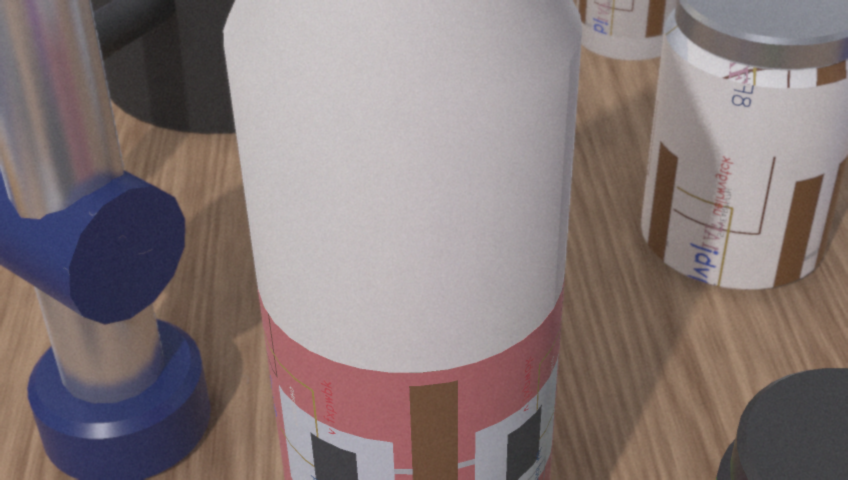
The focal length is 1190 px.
The depth at the point at (x=647, y=206) is 22.7 inches.
From the point at (x=270, y=257) to the point at (x=67, y=403) it is 7.8 inches.
The point at (x=270, y=257) lies at roughly 12.0 inches from the camera.
